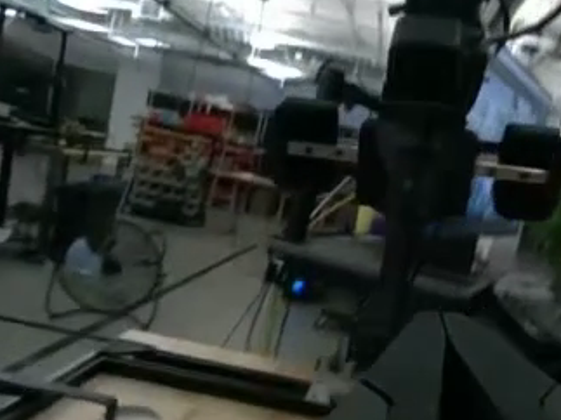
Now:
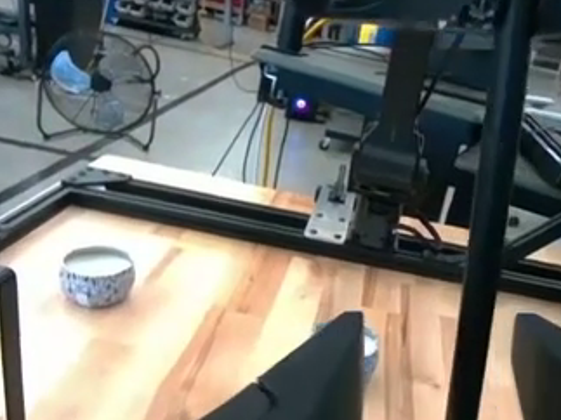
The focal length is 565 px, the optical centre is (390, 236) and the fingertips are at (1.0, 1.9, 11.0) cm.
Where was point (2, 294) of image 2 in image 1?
[109, 415]
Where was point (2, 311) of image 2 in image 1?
out of view
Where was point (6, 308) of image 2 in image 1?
out of view
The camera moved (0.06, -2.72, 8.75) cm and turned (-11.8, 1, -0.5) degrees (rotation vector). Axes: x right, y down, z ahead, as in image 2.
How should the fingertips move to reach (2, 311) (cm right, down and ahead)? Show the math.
Same point in image 1: out of view, so can't triangulate
Estimated depth ≈ 21.7 cm
Right of the camera ≈ -15.1 cm
Down from the camera ≈ 2.9 cm
Offset = (right, down, depth) - fingertips = (-15.1, 2.9, 21.7) - (1.0, 1.9, 11.0) = (-16.1, 1.0, 10.7) cm
Between the fingers? no
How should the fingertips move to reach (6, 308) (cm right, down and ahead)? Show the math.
Same point in image 1: out of view, so can't triangulate
Estimated depth ≈ 21.9 cm
Right of the camera ≈ -15.1 cm
Down from the camera ≈ 2.8 cm
Offset = (right, down, depth) - fingertips = (-15.1, 2.8, 21.9) - (1.0, 1.9, 11.0) = (-16.1, 0.9, 10.9) cm
Between the fingers? no
